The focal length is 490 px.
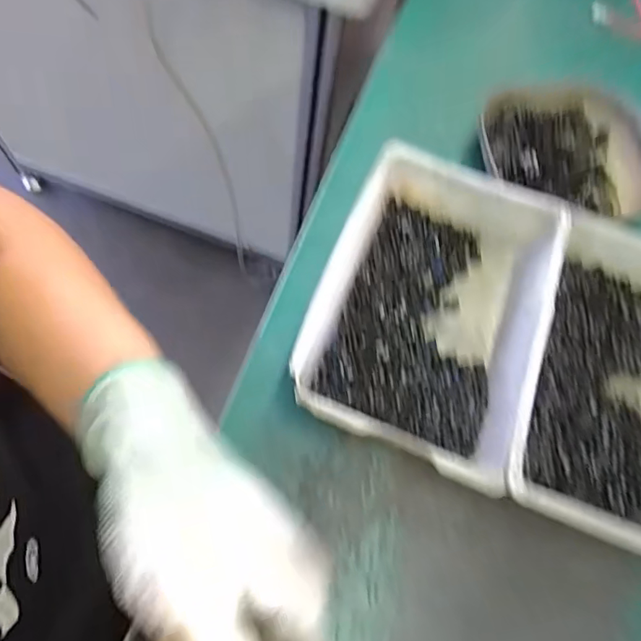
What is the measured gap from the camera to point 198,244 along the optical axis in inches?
41.40

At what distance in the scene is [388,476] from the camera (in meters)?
0.32

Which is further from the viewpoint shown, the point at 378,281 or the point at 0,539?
the point at 378,281

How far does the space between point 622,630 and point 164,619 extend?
27.4 cm

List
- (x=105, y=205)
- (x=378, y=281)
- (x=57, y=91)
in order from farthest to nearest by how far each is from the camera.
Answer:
(x=105, y=205) > (x=57, y=91) > (x=378, y=281)

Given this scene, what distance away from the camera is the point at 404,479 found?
318 millimetres

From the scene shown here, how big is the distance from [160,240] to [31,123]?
12.13 inches

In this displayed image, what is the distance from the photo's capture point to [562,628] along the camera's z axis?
28.5 cm

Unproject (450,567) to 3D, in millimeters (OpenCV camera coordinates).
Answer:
(80, 151, 299)

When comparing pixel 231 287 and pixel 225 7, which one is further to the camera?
pixel 231 287

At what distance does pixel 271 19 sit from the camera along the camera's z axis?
0.54 m

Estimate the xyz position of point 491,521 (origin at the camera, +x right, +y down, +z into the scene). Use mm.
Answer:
(108, 127, 308)

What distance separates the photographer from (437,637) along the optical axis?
28.5cm

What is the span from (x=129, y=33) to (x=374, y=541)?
0.68 m

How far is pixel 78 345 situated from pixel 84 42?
61.8 cm

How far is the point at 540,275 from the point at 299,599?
26.5 centimetres

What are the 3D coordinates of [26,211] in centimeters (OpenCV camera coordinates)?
(-17.7, -6.5, 29.4)

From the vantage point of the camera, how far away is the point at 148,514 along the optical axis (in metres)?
0.18

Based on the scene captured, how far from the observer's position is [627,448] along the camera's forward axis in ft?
1.06

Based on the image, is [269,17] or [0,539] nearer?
[0,539]

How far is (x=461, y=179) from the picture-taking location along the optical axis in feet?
1.14

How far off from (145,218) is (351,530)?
35.23 inches

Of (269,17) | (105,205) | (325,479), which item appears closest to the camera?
(325,479)
